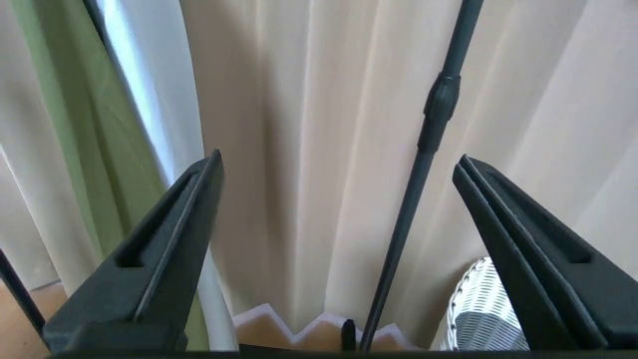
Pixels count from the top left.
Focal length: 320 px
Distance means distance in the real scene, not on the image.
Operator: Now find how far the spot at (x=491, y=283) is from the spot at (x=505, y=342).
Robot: Around 14 cm
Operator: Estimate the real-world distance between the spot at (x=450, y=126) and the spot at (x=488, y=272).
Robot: Around 34 cm
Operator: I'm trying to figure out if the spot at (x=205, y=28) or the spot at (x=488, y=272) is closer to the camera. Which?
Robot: The spot at (x=205, y=28)
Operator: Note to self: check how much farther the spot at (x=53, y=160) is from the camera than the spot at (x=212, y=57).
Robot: Around 9 cm
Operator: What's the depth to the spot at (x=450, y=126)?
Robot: Around 62 cm
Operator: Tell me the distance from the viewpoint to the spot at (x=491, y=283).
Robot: Around 71 cm
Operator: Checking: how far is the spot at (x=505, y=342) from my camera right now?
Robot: Around 71 cm
